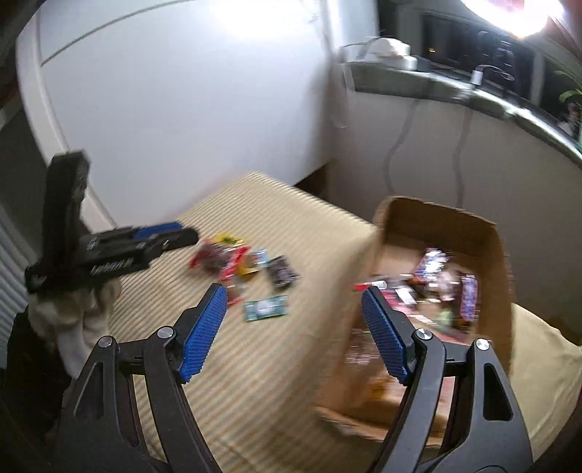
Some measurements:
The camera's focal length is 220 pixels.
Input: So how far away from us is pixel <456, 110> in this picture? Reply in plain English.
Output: Maybe 334 millimeters.
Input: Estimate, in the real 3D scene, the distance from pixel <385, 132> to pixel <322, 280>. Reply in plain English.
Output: Around 439 millimeters.
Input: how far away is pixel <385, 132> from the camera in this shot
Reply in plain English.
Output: Close to 501 millimeters.
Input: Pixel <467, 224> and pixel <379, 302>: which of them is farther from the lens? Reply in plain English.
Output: Farther: pixel <467, 224>
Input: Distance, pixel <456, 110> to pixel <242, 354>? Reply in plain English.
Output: My estimate is 577 millimeters.
